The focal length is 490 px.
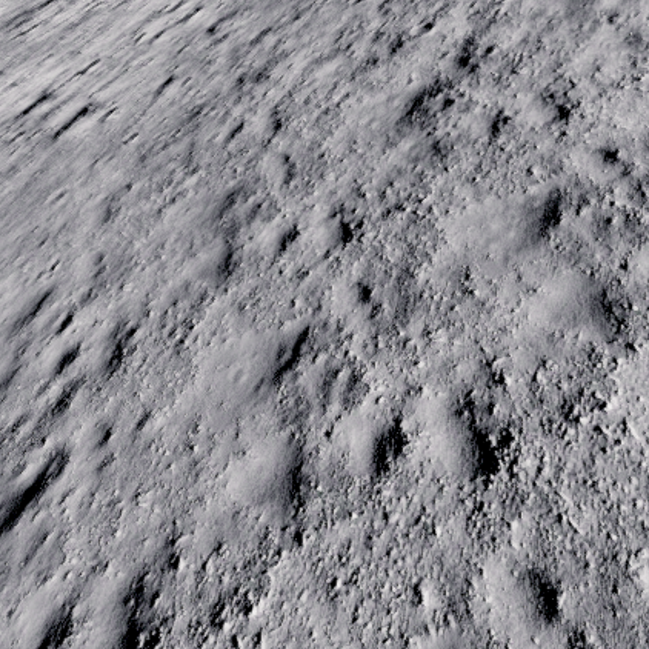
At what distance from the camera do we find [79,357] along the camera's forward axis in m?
8.53

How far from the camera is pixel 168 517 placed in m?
6.13

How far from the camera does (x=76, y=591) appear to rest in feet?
19.9

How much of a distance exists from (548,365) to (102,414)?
6.17m

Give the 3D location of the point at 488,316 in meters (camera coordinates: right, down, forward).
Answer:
(2.08, -0.12, 6.04)

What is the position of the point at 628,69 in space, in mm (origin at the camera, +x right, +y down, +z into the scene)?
(5123, -4291, 7572)

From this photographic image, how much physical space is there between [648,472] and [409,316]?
3.16 m

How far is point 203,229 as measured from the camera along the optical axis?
9.32 metres

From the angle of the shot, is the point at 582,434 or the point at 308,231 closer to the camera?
the point at 582,434

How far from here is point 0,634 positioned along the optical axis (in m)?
6.12

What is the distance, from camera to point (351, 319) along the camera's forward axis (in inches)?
269

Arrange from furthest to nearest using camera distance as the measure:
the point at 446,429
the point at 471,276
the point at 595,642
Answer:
the point at 471,276
the point at 446,429
the point at 595,642

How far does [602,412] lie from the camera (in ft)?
16.1

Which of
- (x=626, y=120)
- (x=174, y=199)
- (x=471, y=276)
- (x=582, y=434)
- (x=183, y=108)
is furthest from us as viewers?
(x=183, y=108)

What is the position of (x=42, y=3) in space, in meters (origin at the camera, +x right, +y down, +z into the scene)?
(-13.91, -16.03, 24.76)

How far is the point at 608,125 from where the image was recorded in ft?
23.2

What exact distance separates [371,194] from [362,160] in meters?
1.01

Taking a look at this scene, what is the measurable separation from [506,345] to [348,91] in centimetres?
721

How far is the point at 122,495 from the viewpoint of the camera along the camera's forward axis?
6.58 metres

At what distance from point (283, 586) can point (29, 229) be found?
10.2 m

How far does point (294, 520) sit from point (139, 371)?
3.66 meters

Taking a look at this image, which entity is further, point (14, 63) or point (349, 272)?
point (14, 63)

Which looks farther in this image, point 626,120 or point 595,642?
point 626,120
